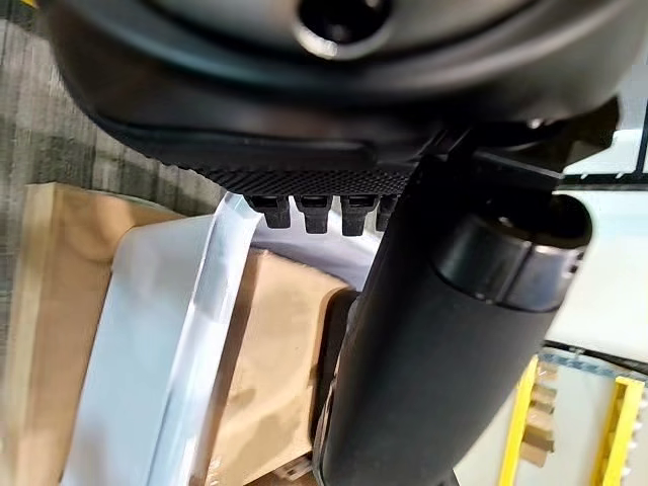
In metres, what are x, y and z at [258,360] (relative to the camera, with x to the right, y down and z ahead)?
(-0.094, 0.126, 0.364)

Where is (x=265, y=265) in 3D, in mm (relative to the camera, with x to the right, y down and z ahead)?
(-84, 12, 356)

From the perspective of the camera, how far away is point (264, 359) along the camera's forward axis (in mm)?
371

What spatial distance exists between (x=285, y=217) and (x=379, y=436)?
124mm

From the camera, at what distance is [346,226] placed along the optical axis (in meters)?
0.17

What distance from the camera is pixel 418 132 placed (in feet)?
0.17

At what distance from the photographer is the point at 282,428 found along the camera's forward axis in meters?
0.41

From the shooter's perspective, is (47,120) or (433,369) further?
(47,120)

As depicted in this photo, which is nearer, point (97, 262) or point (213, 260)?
point (213, 260)

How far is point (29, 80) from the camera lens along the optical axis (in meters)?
0.43

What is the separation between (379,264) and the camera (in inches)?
2.63

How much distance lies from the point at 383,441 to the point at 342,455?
12 millimetres

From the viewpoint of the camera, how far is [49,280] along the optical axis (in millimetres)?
379

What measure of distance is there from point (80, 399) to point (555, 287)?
0.56 meters

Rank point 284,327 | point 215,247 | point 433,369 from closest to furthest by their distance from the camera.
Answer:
point 433,369 → point 215,247 → point 284,327

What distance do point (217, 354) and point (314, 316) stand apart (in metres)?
0.19

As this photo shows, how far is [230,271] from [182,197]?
0.45 metres

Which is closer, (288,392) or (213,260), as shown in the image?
(213,260)

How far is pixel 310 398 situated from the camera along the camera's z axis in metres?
0.45

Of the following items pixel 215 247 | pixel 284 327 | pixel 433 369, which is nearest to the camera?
pixel 433 369

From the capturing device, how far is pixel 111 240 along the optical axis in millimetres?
419

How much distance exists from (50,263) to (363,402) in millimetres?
477

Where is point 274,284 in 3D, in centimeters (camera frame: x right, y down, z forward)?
(-7.6, 3.5, 36.9)
